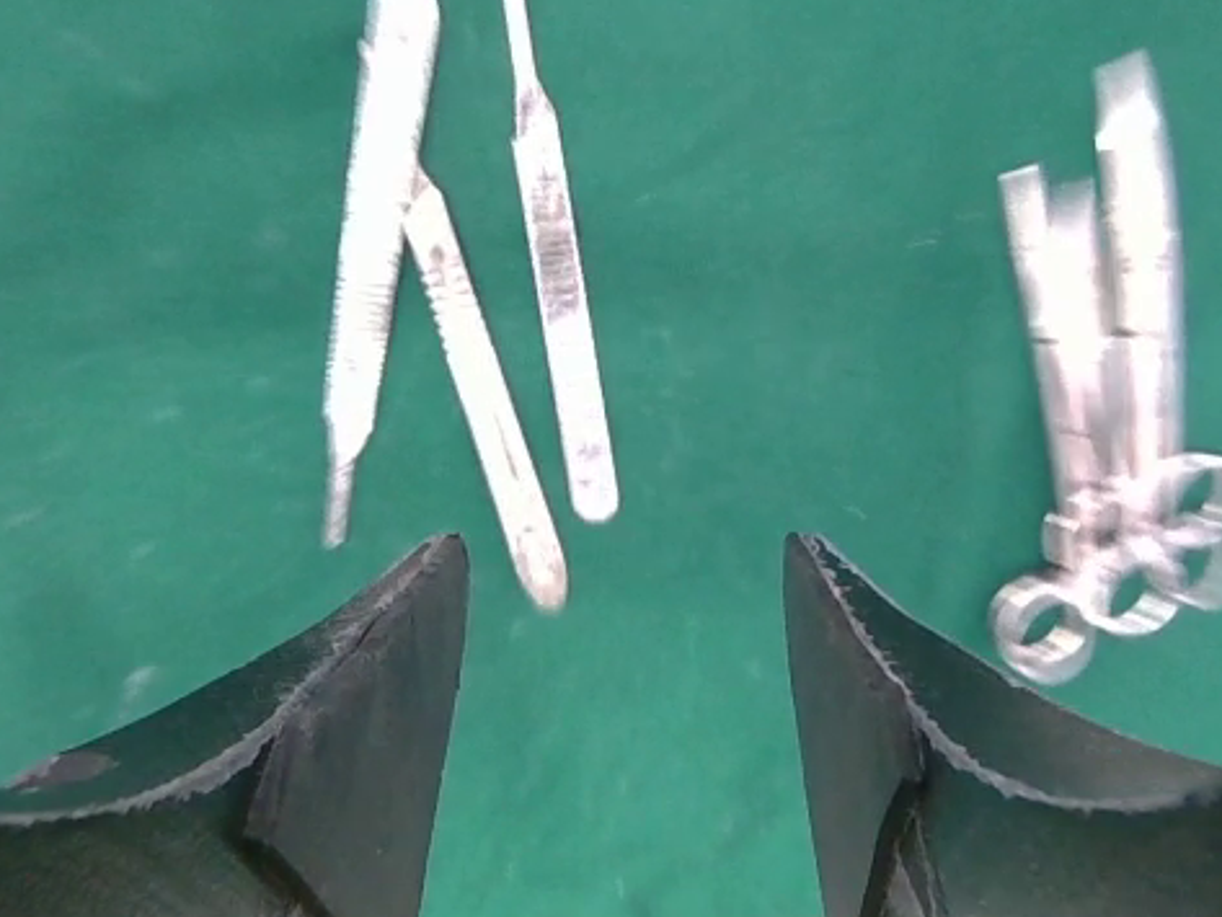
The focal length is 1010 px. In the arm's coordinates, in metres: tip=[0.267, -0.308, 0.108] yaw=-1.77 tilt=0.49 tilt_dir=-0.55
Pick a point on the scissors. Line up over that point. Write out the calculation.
Scissors: pixel (1107, 331)
Going straight down, the gripper lands at: (575, 357)
Offset right in the image ~ 0.130 m
Offset up in the image ~ -0.001 m
Image right, in the arm's axes = (cos(yaw), sin(yaw)) = (cos(-1.77), sin(-1.77)) = (-0.198, -0.980)
Image up, in the arm's axes = (-sin(yaw), cos(yaw)) = (0.980, -0.198)
Move = offset right * image right + offset up * image up = 0.130 * (-0.198, -0.980) + (-0.001) * (0.980, -0.198) = (-0.027, -0.127) m
Goal = tip + move = (0.267, -0.308) + (-0.027, -0.127) = (0.240, -0.435) m
Distance to move = sqrt((-0.027)**2 + (-0.127)**2) = 0.130 m
Lined up to begin with (within 0.02 m)? 0.130 >= 0.02, so no
